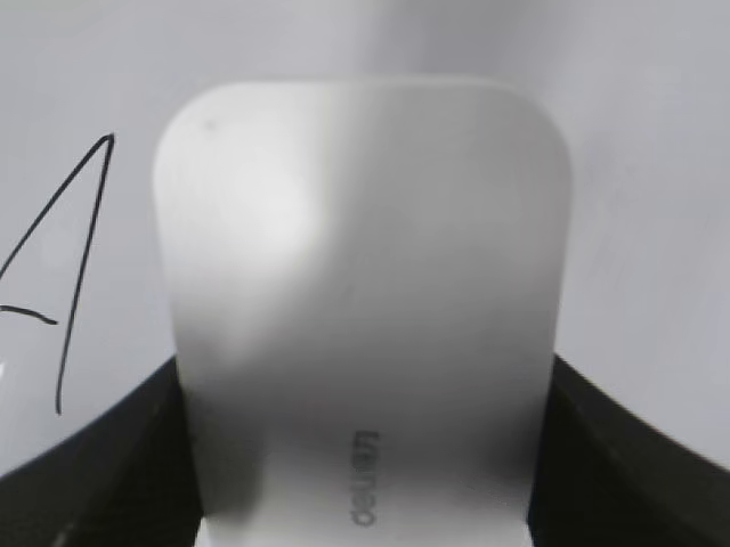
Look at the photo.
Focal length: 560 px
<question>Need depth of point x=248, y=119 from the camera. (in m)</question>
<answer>0.079</answer>
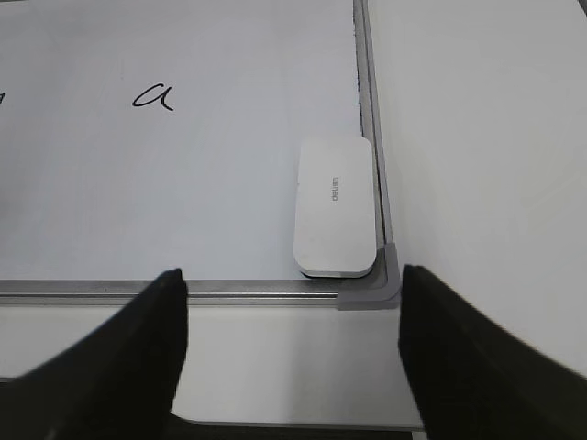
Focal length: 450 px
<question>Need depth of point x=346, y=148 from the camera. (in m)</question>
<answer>0.379</answer>
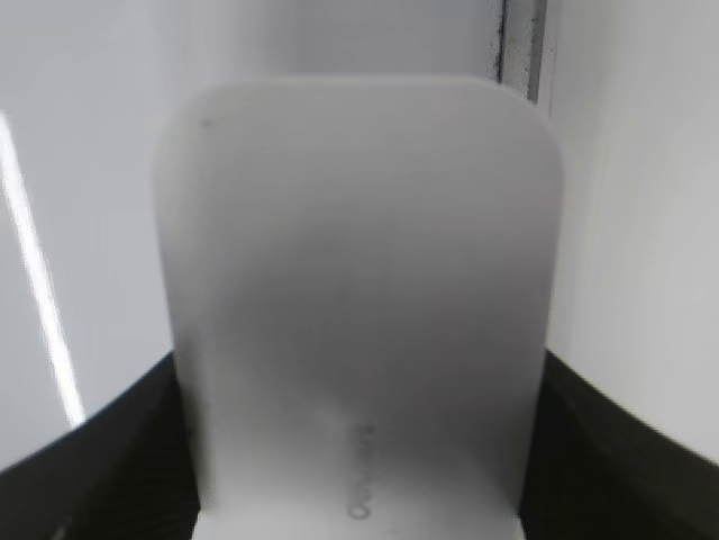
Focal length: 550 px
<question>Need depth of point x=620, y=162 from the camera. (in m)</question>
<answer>0.211</answer>
